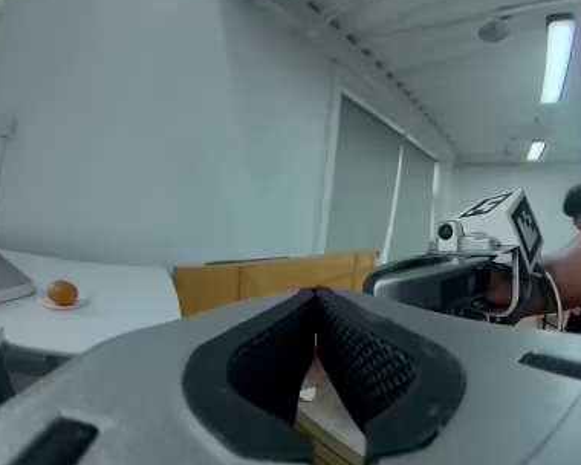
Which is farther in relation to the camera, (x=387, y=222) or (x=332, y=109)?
(x=387, y=222)

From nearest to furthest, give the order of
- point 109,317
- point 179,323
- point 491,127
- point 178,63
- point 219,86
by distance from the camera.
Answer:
point 179,323 → point 109,317 → point 178,63 → point 219,86 → point 491,127

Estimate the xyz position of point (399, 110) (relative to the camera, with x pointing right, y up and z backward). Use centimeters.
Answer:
(126.9, 135.1, -222.4)

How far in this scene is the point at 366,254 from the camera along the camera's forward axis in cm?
219.1

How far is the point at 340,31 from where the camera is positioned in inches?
55.14

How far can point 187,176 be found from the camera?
3.700ft

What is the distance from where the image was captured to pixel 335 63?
5.152ft

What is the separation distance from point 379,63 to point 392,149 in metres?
1.139

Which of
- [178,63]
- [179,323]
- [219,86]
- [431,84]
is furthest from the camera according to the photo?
[431,84]

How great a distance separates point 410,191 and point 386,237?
2.977 feet

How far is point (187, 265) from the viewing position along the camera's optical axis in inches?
48.61

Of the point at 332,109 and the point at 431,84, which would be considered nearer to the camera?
the point at 332,109

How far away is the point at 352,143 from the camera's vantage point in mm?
2117

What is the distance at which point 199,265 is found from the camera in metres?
1.272

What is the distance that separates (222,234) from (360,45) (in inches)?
76.16

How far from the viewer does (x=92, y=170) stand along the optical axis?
2.769 feet

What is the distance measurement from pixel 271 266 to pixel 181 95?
1113mm

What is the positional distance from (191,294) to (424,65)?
2.635 m

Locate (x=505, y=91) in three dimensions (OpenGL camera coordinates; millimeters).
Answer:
(2337, 1375, -1580)

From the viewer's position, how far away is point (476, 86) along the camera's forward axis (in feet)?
5.530

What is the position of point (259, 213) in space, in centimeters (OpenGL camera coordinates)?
(-19.8, 11.6, -145.3)

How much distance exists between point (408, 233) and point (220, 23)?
3478 mm

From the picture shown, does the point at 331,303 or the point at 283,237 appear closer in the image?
the point at 331,303
